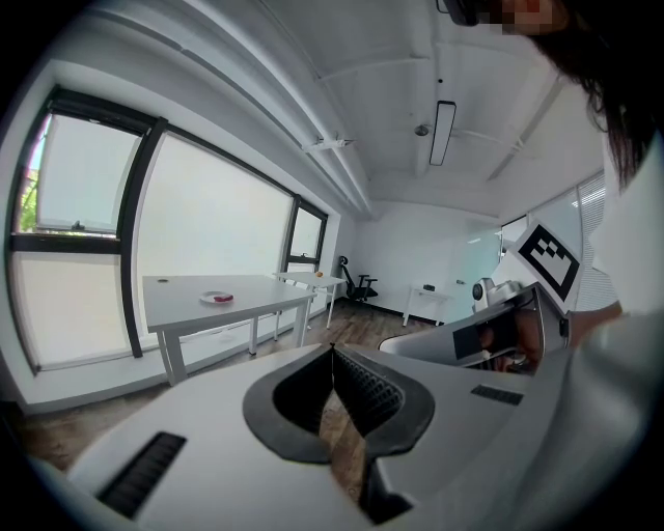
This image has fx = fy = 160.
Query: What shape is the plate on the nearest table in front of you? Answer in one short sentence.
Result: The plate is round.
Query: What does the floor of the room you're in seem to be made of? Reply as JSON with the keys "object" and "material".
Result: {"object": "floor", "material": "wood"}
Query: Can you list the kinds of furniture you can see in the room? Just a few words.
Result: tables, an office chair
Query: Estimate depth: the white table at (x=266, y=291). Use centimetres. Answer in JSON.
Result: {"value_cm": 81}
